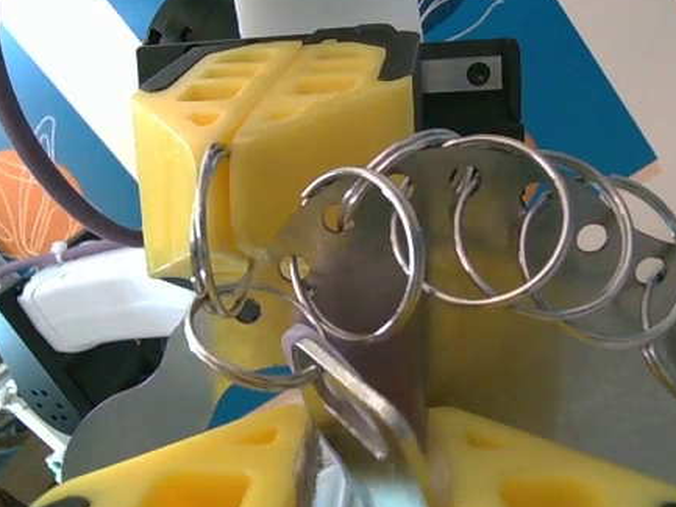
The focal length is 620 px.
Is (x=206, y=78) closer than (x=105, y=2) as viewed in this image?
Yes

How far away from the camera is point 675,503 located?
0.06 metres

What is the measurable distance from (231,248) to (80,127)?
0.77m

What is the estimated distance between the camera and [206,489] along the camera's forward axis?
75 millimetres

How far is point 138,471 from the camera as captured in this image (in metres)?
0.07

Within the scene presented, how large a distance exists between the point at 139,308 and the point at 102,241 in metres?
0.06

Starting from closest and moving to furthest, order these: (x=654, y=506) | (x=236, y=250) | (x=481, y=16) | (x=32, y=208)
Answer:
1. (x=654, y=506)
2. (x=236, y=250)
3. (x=481, y=16)
4. (x=32, y=208)

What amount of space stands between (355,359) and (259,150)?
0.105 feet

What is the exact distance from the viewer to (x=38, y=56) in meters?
0.75

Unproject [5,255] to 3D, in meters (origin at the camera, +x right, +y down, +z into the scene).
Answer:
(-0.455, 0.001, 0.858)

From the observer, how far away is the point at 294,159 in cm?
8.9

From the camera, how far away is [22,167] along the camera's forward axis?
804 millimetres

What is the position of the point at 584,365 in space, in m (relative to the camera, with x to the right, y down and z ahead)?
(0.040, 0.018, 0.098)

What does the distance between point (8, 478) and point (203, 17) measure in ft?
10.22

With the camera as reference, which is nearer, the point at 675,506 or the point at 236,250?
the point at 675,506

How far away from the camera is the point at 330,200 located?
9.1 cm

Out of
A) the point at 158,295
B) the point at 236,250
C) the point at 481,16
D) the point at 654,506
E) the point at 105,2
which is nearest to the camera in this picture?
the point at 654,506

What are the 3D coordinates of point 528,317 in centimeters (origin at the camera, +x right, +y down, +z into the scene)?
(3.0, 1.0, 9.7)

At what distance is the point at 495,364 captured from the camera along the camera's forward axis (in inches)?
3.84

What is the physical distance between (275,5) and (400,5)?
0.03 m

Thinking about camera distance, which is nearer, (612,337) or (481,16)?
(612,337)

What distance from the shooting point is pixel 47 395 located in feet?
1.44

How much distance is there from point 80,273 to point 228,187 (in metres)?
0.34
